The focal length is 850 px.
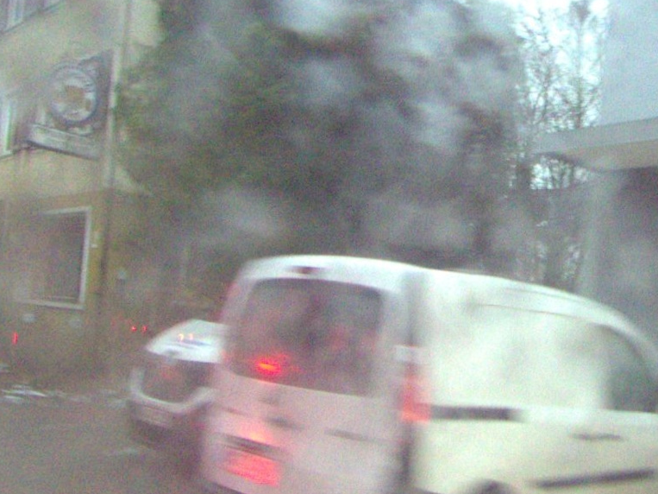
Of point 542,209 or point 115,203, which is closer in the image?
point 115,203

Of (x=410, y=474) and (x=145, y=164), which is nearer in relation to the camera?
(x=410, y=474)

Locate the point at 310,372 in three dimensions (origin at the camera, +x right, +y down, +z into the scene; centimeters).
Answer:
(-9, 63, 447)

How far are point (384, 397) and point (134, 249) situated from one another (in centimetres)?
1067

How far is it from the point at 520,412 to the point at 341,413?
1.03 metres

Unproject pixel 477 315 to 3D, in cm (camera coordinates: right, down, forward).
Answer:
(77, 34, 440)

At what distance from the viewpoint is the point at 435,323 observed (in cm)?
419

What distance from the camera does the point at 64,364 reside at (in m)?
14.8

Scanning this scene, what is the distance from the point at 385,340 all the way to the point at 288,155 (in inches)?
443

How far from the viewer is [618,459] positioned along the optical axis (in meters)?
5.20

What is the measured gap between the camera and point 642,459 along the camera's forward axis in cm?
547

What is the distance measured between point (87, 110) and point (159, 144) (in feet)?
3.63

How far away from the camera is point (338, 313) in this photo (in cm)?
449

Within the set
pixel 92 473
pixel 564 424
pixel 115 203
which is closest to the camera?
pixel 564 424

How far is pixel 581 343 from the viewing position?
5.08 metres

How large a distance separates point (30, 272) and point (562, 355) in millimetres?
14078

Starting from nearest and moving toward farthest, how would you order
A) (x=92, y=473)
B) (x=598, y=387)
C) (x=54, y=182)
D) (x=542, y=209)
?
(x=598, y=387), (x=92, y=473), (x=54, y=182), (x=542, y=209)

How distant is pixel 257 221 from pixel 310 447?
1069 centimetres

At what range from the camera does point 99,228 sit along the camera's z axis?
14.3 meters

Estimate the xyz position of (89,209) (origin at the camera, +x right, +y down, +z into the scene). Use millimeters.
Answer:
(-3699, -509, 14694)

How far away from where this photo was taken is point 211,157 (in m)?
14.6

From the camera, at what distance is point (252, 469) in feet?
15.4

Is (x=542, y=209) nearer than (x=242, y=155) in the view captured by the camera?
No
